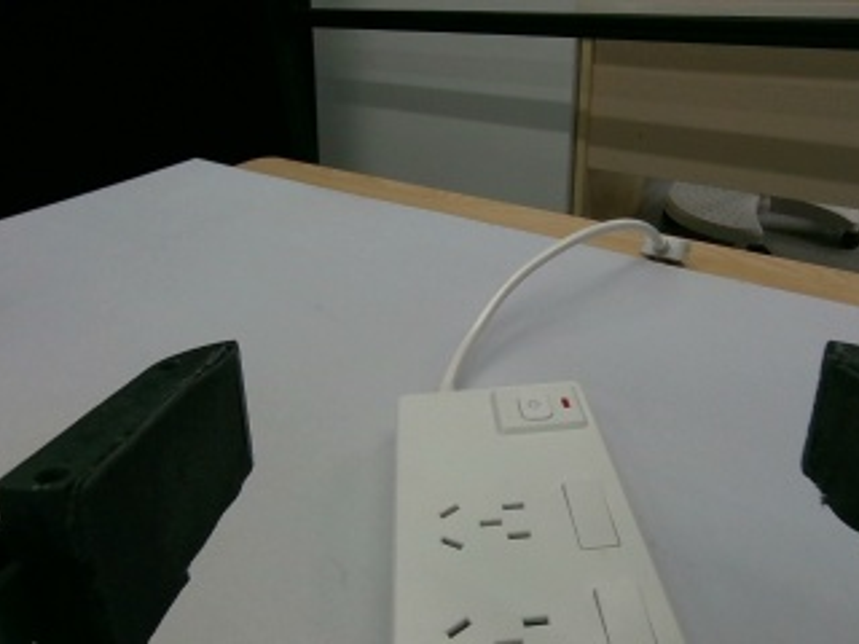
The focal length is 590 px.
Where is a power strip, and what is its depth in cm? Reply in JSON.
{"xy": [524, 567], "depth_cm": 18.9}
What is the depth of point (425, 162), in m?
1.764
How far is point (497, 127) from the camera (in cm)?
158.8
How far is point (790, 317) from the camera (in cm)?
35.5
